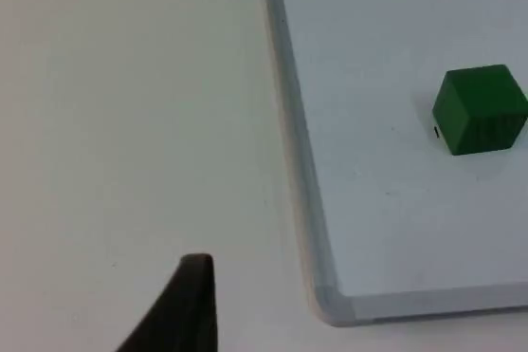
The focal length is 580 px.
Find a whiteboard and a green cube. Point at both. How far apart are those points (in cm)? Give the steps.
Whiteboard: pixel (419, 233), depth: about 43.3 cm
Green cube: pixel (481, 109), depth: about 43.8 cm
Gap across the image: about 10.3 cm
Depth gap = 43.8 - 43.3 = 0.5 cm
Total distance = sqrt(gap across the image^2 + depth gap^2) = sqrt(10.3^2 + 0.5^2) = 10.3 cm
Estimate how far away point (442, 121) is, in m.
0.480
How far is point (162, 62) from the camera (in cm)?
56.7
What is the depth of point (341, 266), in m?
0.417
